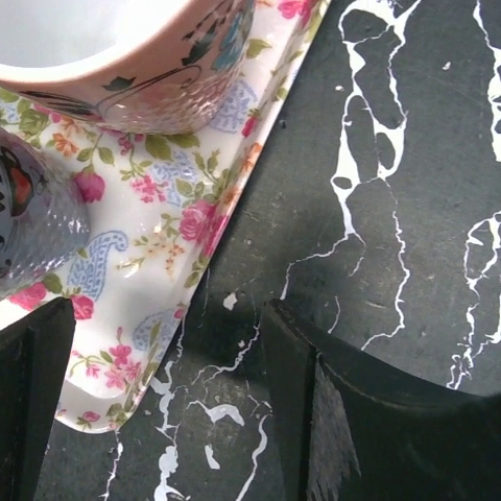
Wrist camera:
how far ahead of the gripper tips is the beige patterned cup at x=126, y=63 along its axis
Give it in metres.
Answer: 0.005 m
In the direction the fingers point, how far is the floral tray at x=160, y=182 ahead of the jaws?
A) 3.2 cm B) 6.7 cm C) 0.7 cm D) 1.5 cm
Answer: B
